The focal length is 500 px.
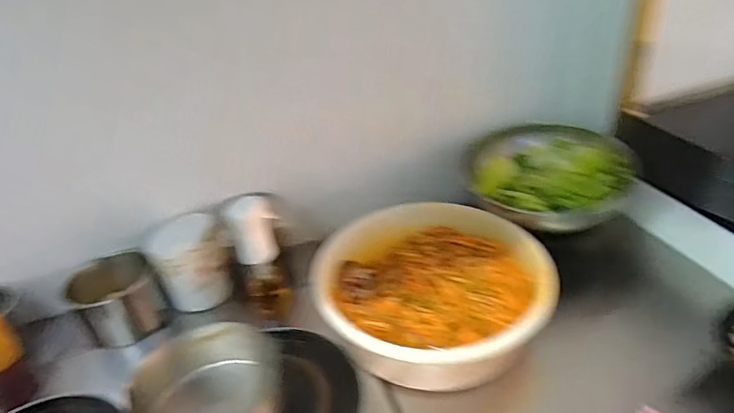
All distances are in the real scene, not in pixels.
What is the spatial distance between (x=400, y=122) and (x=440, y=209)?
1.305 ft

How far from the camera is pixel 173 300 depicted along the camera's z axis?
85.6 cm

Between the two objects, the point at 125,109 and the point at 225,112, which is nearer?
the point at 125,109

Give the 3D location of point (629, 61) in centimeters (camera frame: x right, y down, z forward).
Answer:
(49.0, -27.1, 93.6)

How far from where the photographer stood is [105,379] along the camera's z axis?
83.4 centimetres

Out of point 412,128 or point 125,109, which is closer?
point 125,109

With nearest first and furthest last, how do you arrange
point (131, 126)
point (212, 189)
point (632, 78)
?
point (632, 78) < point (131, 126) < point (212, 189)

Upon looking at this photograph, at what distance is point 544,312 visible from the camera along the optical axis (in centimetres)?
68.3

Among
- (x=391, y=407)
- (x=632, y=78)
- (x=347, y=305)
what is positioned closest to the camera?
(x=391, y=407)

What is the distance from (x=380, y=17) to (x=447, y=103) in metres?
0.248

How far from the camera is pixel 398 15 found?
3.609 ft

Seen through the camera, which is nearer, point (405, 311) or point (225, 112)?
point (405, 311)

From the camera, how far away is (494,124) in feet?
3.802

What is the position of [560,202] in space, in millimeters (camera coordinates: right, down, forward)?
(333, -6, 862)

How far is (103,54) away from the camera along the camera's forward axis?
97.1 centimetres

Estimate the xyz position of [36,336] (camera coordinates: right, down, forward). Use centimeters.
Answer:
(-55.1, 21.6, 83.6)

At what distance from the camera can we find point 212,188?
118.2 centimetres

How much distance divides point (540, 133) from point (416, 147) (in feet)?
0.967

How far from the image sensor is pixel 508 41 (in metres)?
1.067

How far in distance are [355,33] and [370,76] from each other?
4.02 inches

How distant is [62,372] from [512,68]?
1.034 metres

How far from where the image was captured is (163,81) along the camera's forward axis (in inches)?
41.41

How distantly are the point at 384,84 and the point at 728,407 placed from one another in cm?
87.0
